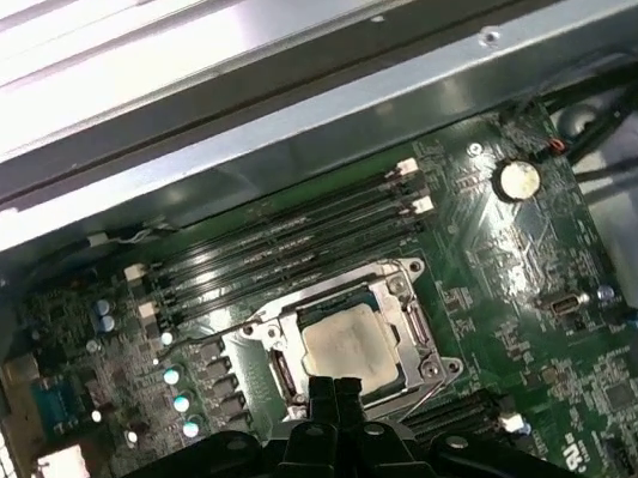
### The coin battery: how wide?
0.023 metres.

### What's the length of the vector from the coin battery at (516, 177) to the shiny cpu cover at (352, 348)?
0.121 metres.

